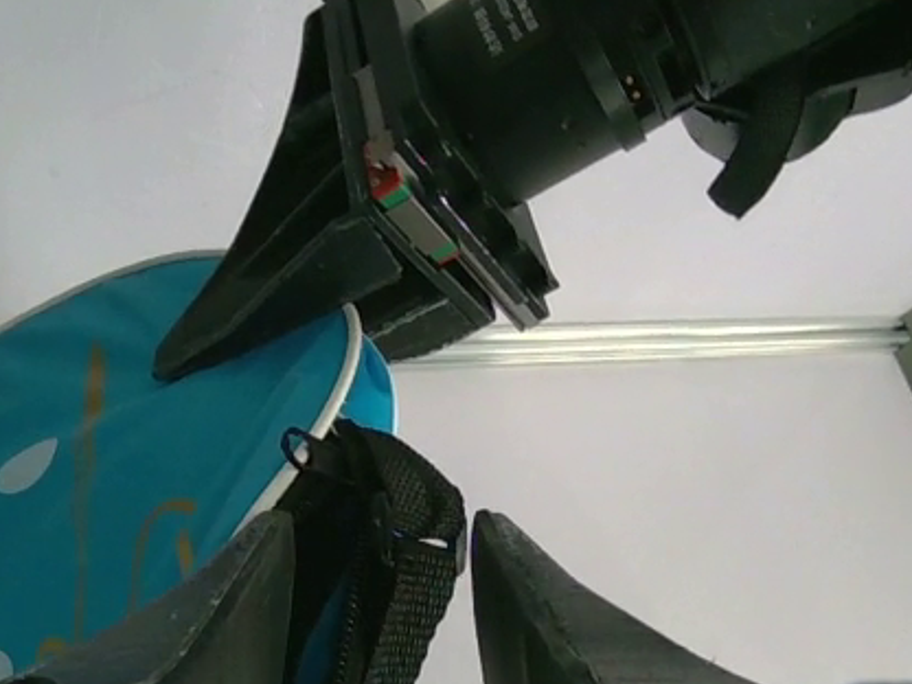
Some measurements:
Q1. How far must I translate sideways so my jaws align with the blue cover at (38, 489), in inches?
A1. Maybe 3.8 inches left.

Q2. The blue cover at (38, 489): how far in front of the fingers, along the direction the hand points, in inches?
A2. Approx. 2.2 inches.

